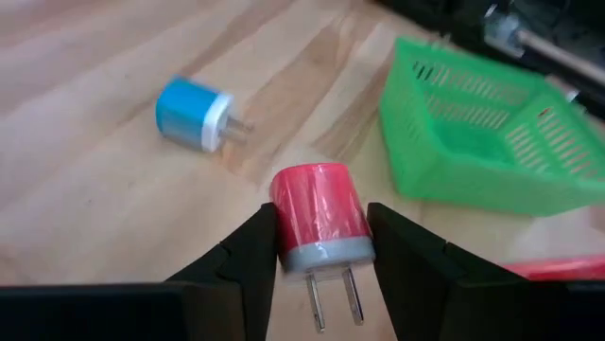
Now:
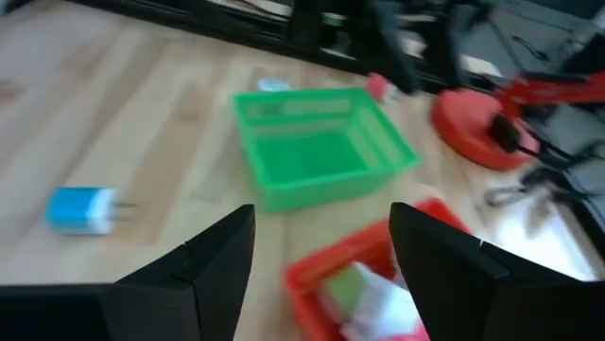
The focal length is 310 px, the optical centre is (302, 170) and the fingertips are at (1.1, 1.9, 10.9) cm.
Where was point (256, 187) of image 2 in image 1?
[391, 159]
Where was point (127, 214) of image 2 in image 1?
[239, 135]
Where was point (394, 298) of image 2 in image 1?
out of view
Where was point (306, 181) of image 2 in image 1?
[482, 162]
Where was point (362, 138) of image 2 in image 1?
[529, 142]
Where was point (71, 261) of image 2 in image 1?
[162, 174]
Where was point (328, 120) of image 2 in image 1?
[486, 110]
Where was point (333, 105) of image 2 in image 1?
[505, 91]
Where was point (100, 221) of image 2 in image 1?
[213, 132]
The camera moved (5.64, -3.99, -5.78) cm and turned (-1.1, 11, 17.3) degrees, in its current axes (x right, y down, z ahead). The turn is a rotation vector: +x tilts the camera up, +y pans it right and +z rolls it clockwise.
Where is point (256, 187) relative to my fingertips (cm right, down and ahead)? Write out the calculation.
Same point in image 1: (391, 159)
Lens distortion: small
Without the rotation = (391, 159) rotated by (1.1, -11, -17.3) degrees = (322, 137)
Parallax in x = 322 - 256 = 66 px
Pixels from centre = 322 - 302 = 20 px
Depth = (focal length * move right - pixels from centre * move ahead) / parallax = (310 * 5.64 - 20 * (-5.78)) / 66 = (1748.4 - (-115.6)) / 66 = 1864 / 66 = 28.2 cm
Right of the camera = (x - centre x) * depth / focal length = (256 - 302) * 28.2 / 310 = -4.2 cm
Down from the camera = (y - centre y) * depth / focal length = (187 - 170) * 28.2 / 310 = 1.5 cm
From the fingertips = (right, down, depth) - fingertips = (-4.2, 1.5, 28.2) - (1.1, 1.9, 10.9) = (-5.3, -0.4, 17.3) cm
Would closing now pinch that exact spot? no
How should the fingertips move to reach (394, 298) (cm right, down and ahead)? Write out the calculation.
Same point in image 1: out of view, so can't triangulate
Depth ~ 19.0 cm
Right of the camera ~ 5.7 cm
Down from the camera ~ 8.0 cm
From the fingertips = (right, down, depth) - fingertips = (5.7, 8.0, 19.0) - (1.1, 1.9, 10.9) = (4.6, 6.1, 8.1) cm
Would closing now pinch that exact spot? no
